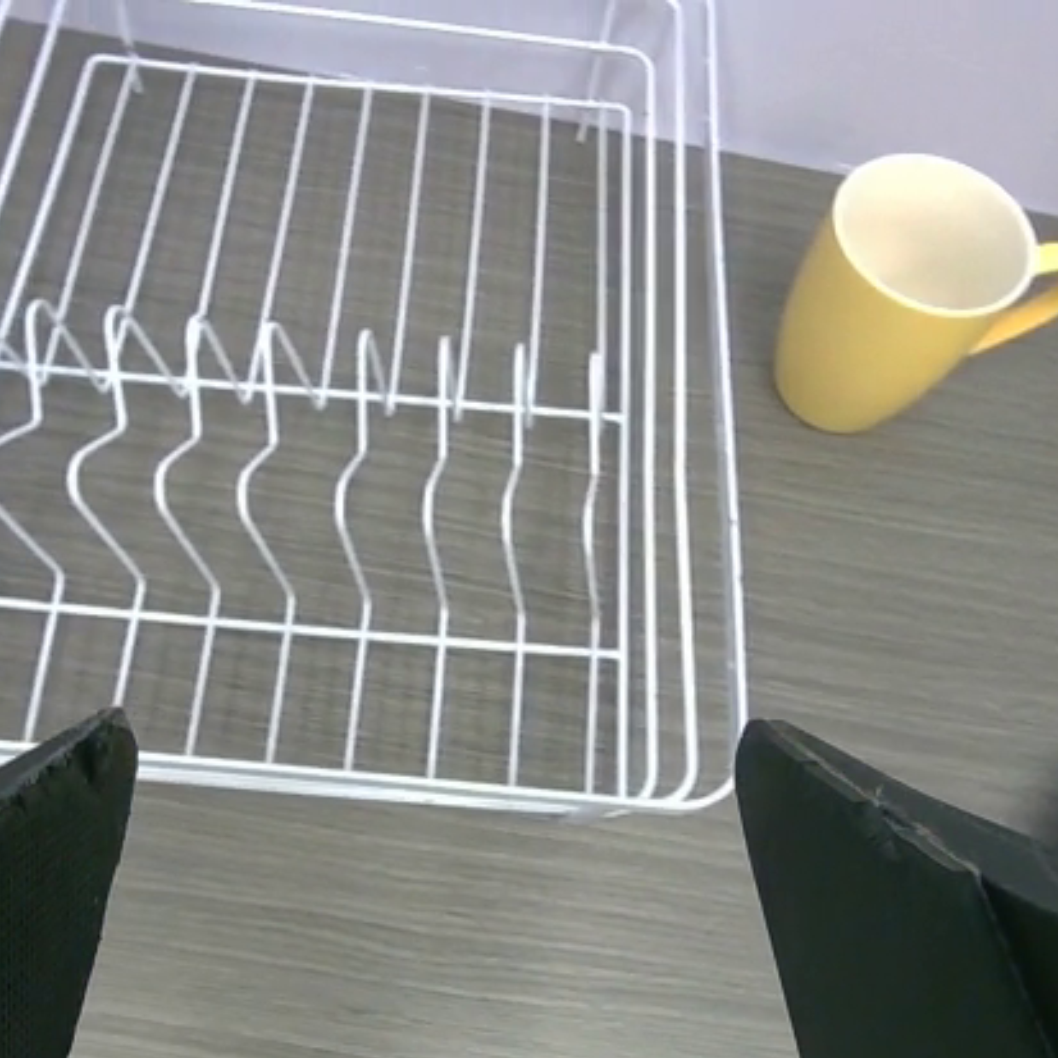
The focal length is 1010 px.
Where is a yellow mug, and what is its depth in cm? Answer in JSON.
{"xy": [923, 257], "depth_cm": 42.4}
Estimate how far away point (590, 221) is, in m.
0.504
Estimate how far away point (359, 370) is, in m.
0.454
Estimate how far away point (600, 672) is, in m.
0.415
